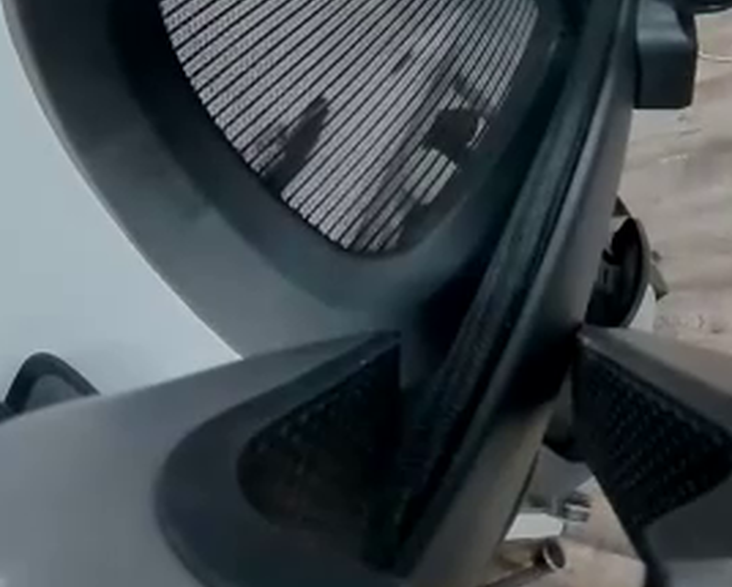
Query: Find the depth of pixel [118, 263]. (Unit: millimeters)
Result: Around 953 millimeters
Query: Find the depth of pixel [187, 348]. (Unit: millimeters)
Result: Around 1039 millimeters
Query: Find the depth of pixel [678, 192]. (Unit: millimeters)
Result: Around 973 millimeters
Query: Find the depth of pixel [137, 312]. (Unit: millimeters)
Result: Around 984 millimeters
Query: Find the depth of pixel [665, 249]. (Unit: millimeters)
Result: Around 970 millimeters
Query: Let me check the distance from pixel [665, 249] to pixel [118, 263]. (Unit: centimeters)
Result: Around 138.1 centimeters
